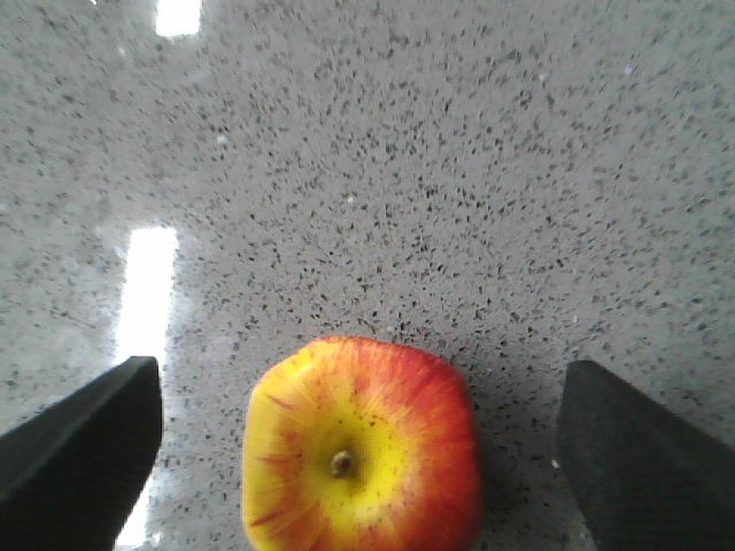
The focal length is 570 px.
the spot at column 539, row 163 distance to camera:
223 millimeters
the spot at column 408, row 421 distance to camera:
141 millimeters
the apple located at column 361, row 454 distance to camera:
144 millimeters
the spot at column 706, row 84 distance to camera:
223 millimeters
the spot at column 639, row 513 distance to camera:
83 millimeters
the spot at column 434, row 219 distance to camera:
221 millimeters
